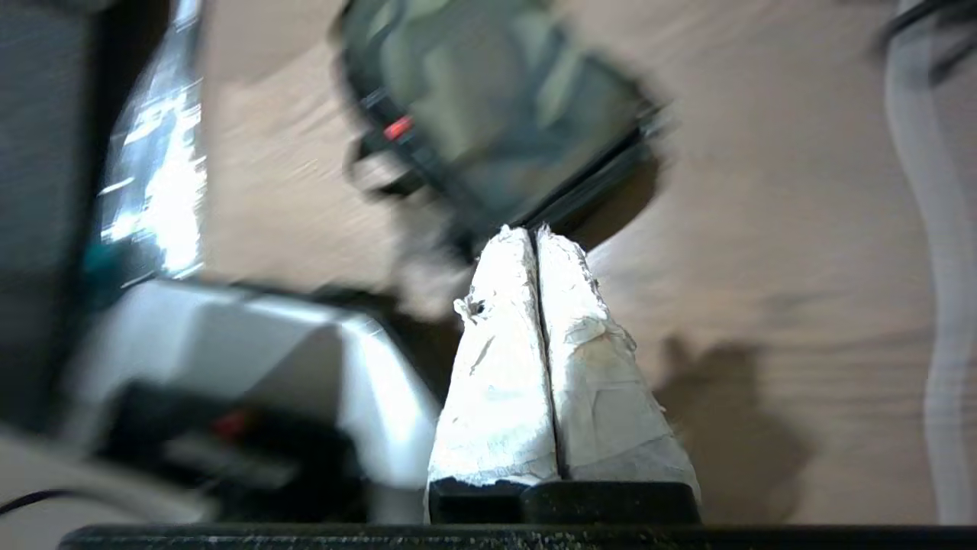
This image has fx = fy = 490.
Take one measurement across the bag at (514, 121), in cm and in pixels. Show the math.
True size ≈ 30.5 cm
Opposite edges: (367, 121), (653, 121)
Size in pixels = 653 − 367 = 286 px
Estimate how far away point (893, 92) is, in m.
0.545
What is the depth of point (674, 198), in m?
0.600
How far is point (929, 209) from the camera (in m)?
0.537
